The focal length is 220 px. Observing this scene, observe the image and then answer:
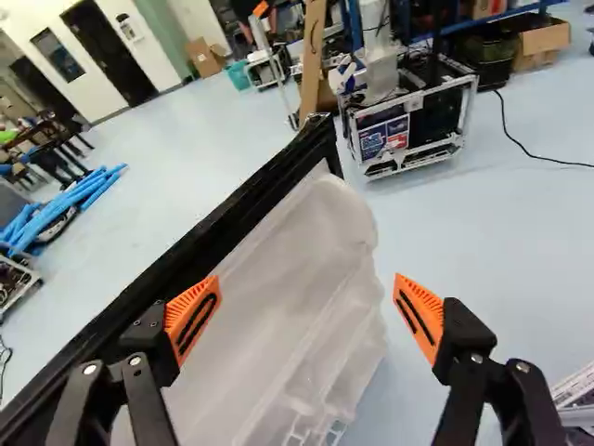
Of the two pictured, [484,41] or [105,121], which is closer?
[484,41]

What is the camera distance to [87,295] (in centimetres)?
143.0

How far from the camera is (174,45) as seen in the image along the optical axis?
4883 millimetres

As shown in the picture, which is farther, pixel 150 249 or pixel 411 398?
pixel 150 249

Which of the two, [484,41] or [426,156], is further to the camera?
[484,41]

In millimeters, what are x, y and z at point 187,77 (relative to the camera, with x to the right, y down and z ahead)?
(-2931, -3837, 5379)

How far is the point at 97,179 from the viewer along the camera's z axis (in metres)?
2.592

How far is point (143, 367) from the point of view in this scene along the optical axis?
10.0 centimetres

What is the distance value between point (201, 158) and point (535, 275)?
105.28 inches

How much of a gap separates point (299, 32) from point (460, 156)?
3.793m

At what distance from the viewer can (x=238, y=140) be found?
236.5 cm

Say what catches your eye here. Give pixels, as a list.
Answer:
- open door [278, 325]

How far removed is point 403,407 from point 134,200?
268.7 cm

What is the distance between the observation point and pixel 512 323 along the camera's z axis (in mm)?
731

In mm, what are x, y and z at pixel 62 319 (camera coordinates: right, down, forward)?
(-1557, 550, 1356)

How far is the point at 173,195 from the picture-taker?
6.547 feet

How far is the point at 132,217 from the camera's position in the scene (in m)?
1.966

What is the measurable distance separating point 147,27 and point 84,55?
1653 millimetres
